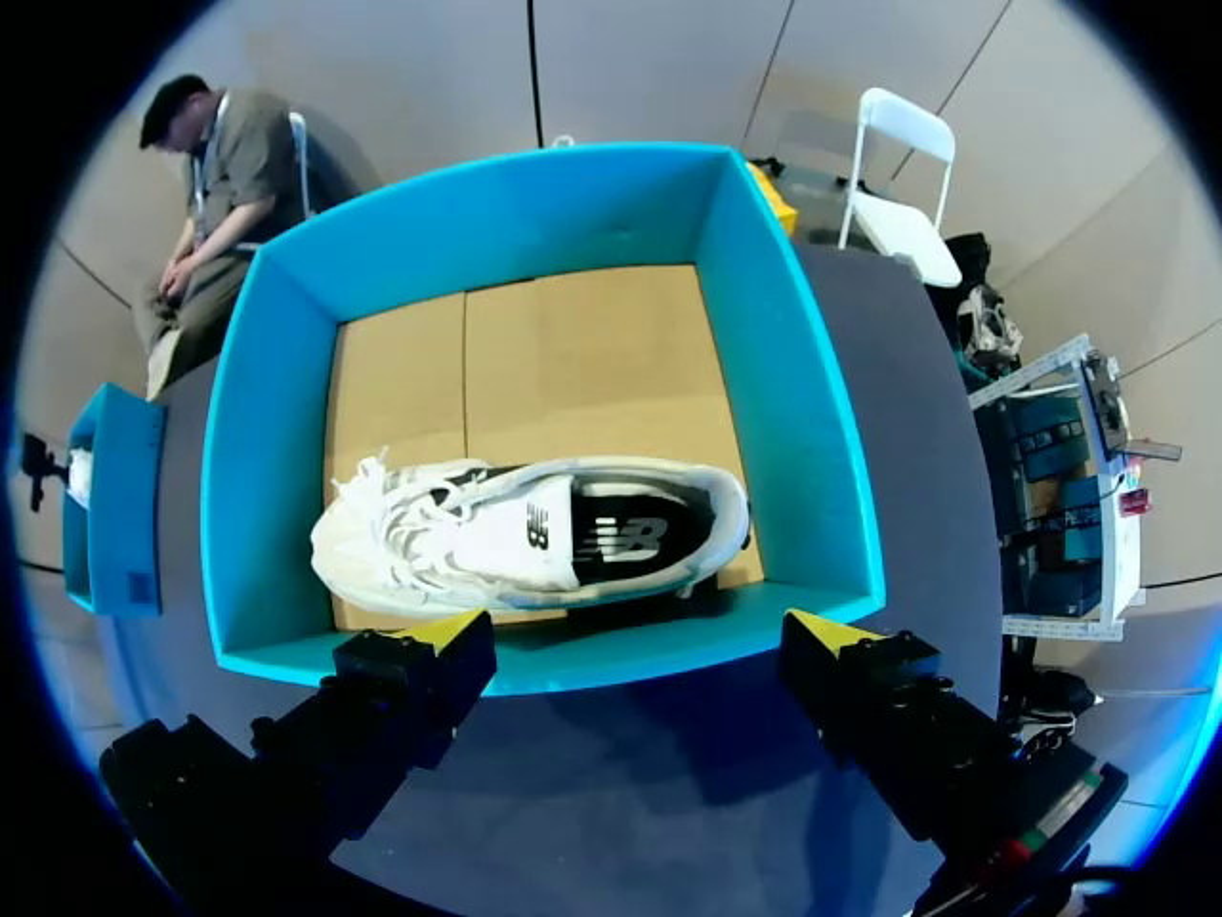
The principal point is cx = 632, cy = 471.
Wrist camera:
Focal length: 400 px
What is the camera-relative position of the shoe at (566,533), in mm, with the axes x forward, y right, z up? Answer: 175, -32, -29
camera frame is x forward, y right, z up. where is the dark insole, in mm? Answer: 244, -8, -40
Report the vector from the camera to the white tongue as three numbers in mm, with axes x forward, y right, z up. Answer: 180, -57, -33
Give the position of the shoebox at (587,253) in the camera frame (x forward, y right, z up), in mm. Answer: 303, -43, 183
